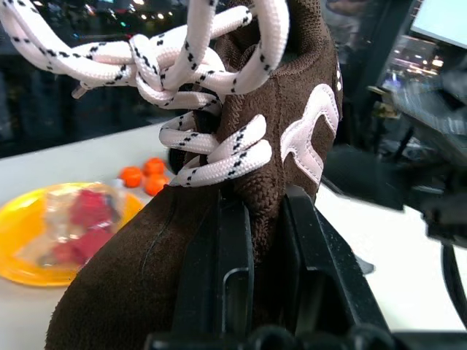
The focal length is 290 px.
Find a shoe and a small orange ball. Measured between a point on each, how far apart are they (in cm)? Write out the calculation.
Shoe: pixel (119, 300), depth ≈ 7.9 cm
Small orange ball: pixel (132, 175), depth ≈ 50.2 cm
Offset in the image plane ≈ 15.0 cm
Depth offset = 50.2 − 7.9 = 42.3 cm
Straight-line distance = √(offset in the image plane² + depth offset²) = √(15.0² + 42.3²) = 44.9 cm
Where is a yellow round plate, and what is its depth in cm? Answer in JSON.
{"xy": [22, 222], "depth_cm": 37.2}
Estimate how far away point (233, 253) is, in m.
0.07
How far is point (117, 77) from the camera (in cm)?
7.1
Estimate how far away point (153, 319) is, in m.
0.07
